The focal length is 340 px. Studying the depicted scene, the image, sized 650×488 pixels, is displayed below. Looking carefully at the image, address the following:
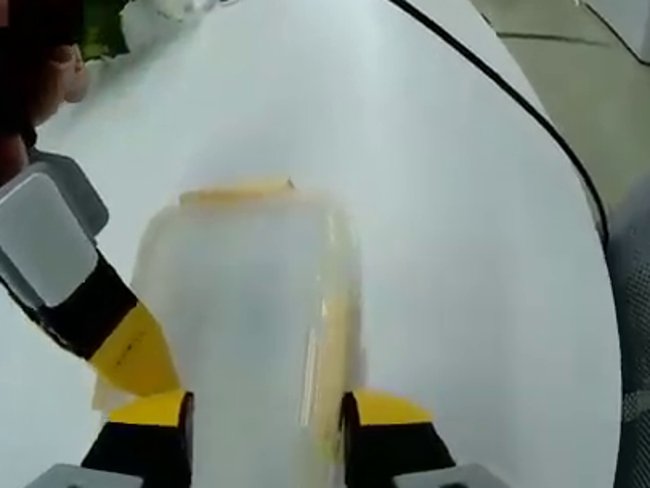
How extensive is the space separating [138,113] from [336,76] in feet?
0.858

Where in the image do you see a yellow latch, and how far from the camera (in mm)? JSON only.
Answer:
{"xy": [239, 190], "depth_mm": 261}

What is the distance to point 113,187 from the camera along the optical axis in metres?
0.312

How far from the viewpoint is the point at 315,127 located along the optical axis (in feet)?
0.913

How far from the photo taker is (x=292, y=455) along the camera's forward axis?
0.165m

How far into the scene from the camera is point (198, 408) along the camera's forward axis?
0.616 feet

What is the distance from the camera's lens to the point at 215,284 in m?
0.228

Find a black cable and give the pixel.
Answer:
(451,39)

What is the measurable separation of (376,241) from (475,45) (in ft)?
0.834

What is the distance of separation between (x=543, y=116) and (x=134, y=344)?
31.6 centimetres

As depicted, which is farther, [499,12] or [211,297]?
[499,12]

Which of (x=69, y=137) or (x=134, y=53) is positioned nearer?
(x=69, y=137)

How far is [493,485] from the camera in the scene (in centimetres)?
5.2

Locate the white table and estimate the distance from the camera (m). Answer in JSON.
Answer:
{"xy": [467, 248], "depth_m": 0.201}

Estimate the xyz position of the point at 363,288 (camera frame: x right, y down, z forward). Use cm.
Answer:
(2.4, 2.7, 20.5)

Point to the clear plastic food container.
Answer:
[251, 328]

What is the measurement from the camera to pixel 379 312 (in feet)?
0.643

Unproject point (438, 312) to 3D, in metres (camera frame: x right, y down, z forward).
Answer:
(0.067, 0.039, 0.188)

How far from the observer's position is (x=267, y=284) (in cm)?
22.0

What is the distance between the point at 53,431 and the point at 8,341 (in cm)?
14.7

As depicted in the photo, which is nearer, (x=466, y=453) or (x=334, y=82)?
(x=466, y=453)
